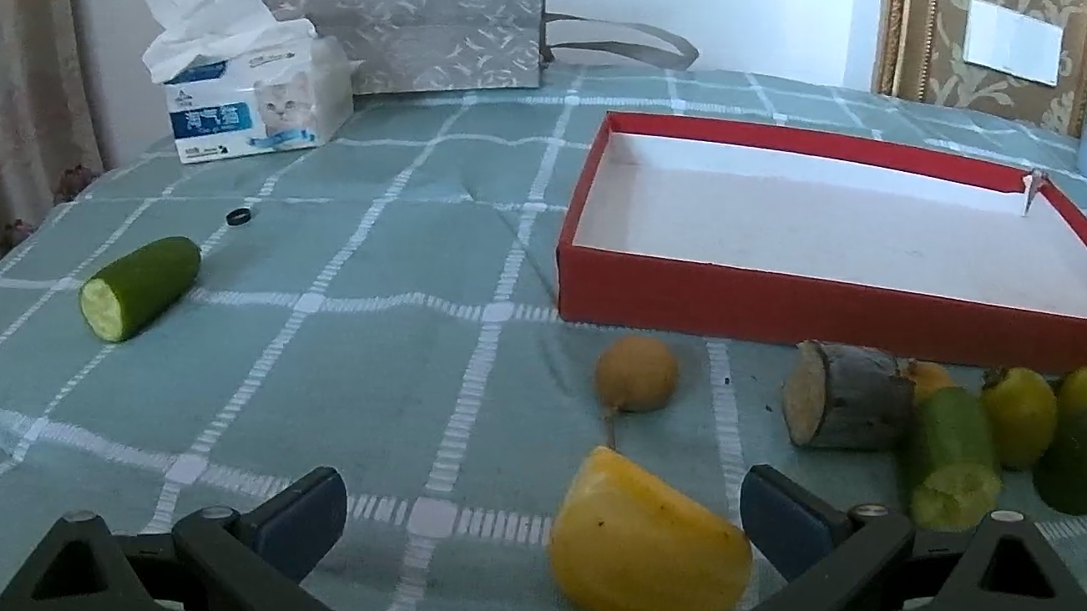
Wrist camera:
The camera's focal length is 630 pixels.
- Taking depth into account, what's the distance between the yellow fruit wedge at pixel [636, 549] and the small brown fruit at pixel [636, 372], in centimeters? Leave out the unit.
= 7.5
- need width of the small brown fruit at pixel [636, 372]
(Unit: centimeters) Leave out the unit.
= 2.8
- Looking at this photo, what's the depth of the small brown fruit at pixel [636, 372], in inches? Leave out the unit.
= 8.0
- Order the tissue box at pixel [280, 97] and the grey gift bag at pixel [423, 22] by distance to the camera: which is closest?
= tissue box
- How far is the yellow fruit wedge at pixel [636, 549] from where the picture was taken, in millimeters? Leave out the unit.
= 140
